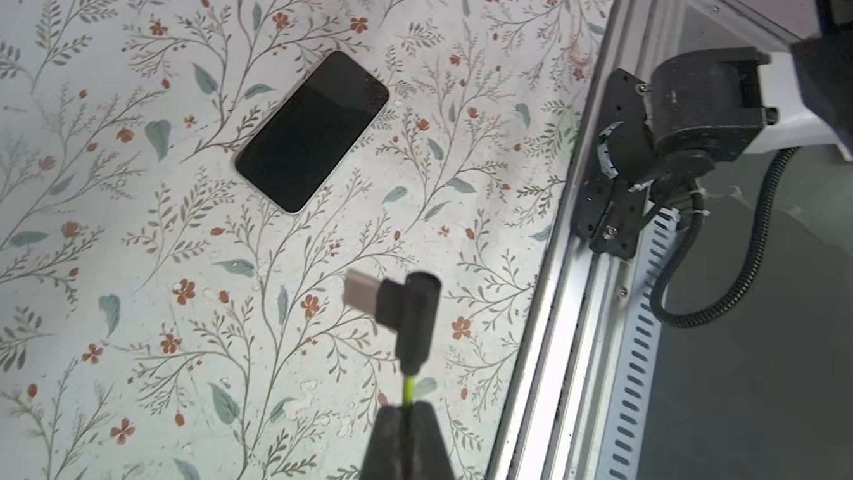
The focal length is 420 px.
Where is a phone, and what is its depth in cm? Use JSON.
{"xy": [295, 150], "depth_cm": 36.4}
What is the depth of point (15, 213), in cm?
31.1
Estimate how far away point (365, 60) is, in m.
0.411
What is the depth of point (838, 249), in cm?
49.7
